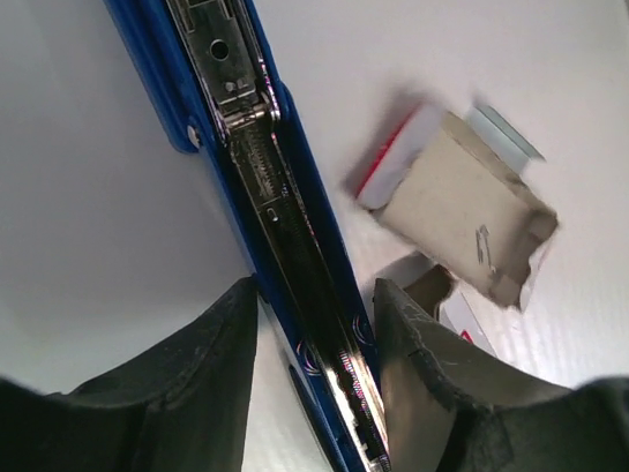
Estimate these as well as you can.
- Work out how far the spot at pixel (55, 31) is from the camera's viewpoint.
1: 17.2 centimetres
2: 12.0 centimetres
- 2
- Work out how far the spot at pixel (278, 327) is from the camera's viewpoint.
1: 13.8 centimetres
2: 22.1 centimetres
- 1
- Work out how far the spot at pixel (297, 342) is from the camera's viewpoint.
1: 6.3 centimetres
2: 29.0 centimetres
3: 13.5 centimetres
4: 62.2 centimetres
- 3
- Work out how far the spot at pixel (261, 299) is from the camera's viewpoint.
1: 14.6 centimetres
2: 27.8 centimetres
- 1
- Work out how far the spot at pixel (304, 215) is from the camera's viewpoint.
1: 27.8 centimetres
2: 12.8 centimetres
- 2
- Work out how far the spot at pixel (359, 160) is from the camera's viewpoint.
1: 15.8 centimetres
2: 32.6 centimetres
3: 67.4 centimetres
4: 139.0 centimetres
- 1
